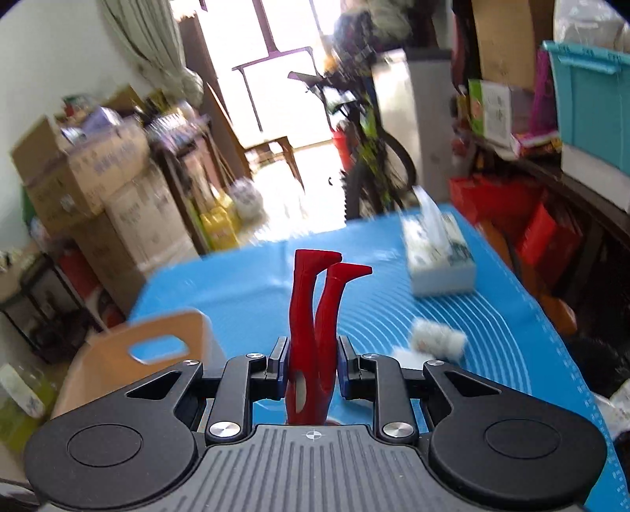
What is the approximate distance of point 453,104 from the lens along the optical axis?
104.2 centimetres

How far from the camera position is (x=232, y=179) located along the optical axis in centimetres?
193.6

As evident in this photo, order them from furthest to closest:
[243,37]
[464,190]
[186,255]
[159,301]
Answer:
[243,37], [186,255], [464,190], [159,301]

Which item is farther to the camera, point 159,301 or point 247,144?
point 247,144

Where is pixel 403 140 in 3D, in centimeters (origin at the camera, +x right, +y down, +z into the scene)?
(49.5, -75.4, 145.4)

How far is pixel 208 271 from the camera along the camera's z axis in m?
0.560

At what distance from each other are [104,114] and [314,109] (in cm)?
242.3

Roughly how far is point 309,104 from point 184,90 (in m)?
1.627

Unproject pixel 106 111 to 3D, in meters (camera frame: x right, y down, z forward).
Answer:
(-0.727, -0.579, 0.719)

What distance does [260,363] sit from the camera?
95mm

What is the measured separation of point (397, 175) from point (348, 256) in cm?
117.0

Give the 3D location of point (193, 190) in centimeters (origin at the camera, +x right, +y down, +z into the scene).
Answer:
(-62.3, -44.7, 139.0)

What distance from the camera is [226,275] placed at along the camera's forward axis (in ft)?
1.739

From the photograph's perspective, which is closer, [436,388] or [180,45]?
[436,388]

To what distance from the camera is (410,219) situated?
1.419ft

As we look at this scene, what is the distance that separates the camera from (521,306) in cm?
31.3

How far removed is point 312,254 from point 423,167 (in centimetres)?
142.2

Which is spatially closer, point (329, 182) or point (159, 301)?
point (159, 301)

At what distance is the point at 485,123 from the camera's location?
78.7 cm

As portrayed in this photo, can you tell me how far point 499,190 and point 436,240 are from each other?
76.0 centimetres

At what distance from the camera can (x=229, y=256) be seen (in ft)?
1.917

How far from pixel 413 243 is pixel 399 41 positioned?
1.655 metres

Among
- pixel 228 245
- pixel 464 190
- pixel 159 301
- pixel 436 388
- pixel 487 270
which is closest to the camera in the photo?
pixel 436 388
